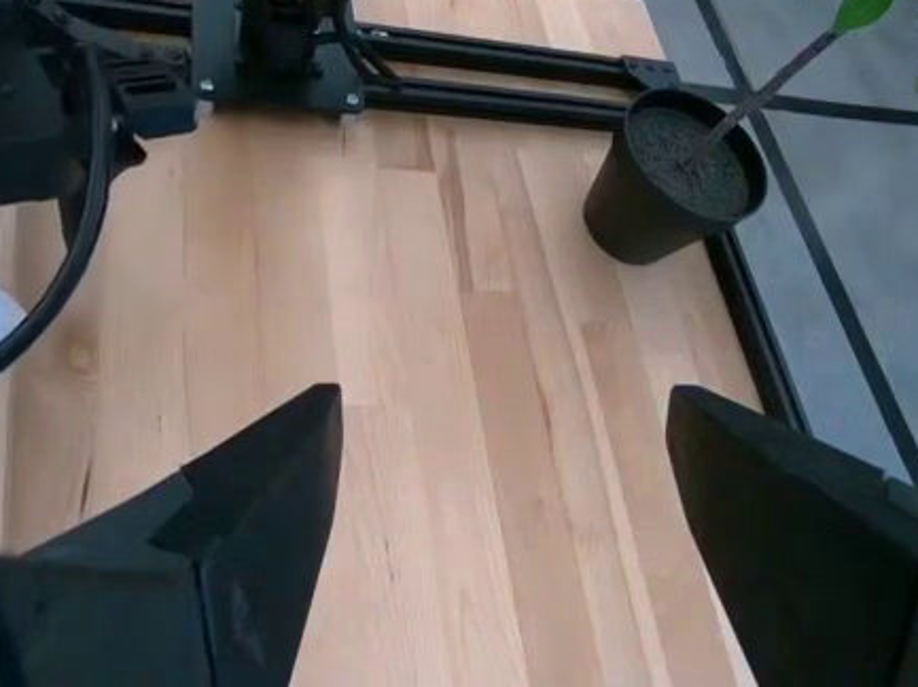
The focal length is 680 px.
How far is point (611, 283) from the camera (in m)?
0.56
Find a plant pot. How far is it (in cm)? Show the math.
Location: (645, 217)
Edge pixels: (631, 107), (698, 240)
Span in pixels = √((698 − 631)² + (240 − 107)²) = 149 px
Physical span ≈ 11.2 cm
Distance from the camera = focal length × physical span ÷ span in pixels = 680 × 11.2 ÷ 149 = 51.1 cm
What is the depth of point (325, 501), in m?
0.10
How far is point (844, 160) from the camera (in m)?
2.28
